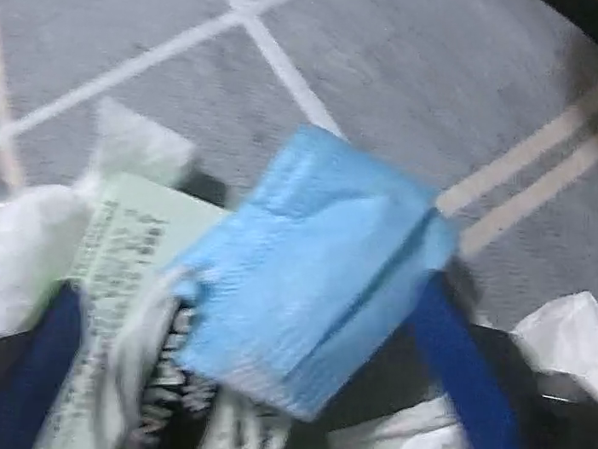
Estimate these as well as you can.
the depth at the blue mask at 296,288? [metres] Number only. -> 0.117
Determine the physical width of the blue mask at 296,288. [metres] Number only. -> 0.050
